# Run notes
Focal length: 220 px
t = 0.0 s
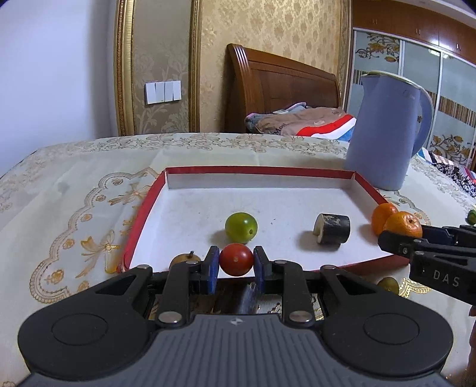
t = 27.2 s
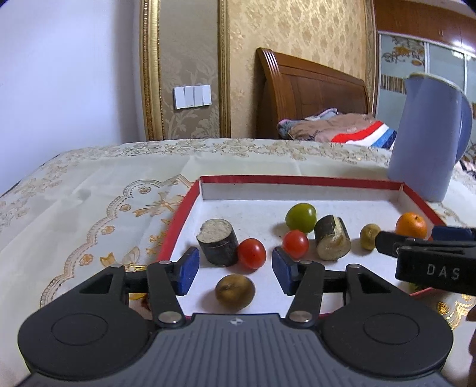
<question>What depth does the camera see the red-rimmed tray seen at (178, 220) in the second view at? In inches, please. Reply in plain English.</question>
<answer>Looks like 8.5 inches.</answer>
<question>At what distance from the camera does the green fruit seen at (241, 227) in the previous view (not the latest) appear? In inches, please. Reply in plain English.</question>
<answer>9.0 inches.</answer>
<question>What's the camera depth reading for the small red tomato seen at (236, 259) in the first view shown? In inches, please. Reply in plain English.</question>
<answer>5.3 inches or so.</answer>
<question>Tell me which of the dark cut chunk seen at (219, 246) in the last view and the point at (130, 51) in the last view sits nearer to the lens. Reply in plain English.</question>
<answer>The closer one is the dark cut chunk seen at (219, 246) in the last view.</answer>
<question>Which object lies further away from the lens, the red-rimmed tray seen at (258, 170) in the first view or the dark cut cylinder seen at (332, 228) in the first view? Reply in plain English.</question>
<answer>Farther: the red-rimmed tray</answer>
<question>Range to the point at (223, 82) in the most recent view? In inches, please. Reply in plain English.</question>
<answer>The point at (223, 82) in the most recent view sits about 36.1 inches away.</answer>
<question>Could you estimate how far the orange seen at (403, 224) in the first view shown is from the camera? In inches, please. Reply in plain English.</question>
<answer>Approximately 6.5 inches.</answer>
